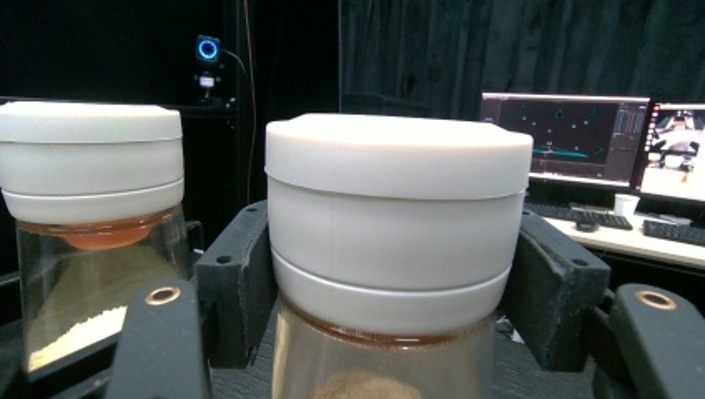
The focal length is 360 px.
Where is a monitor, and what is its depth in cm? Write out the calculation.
Pixel: (584, 128)
Endpoints: (562, 181), (564, 95)
Span in the image = sqrt((564 - 562)^2 + (181 - 95)^2) = 86 px
Physical span: about 42.2 cm
Distance = focal length * physical span / span in the image = 360 * 42.2 / 86 = 176.7 cm
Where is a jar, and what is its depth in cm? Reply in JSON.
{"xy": [92, 158], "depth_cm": 10.4}
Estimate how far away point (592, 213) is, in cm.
159.0
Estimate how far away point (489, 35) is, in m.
2.092
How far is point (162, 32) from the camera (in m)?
1.006
